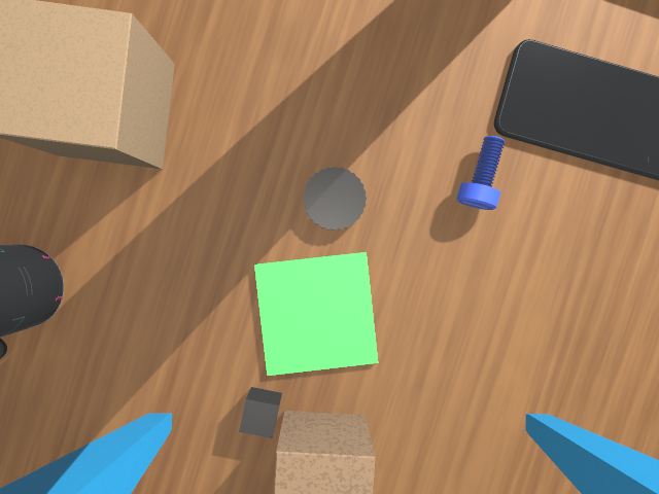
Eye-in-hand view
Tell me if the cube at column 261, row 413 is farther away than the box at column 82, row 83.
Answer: yes
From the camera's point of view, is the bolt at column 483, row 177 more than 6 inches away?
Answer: yes
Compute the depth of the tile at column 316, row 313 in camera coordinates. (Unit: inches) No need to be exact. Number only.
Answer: 13
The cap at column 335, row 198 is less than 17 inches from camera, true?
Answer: yes
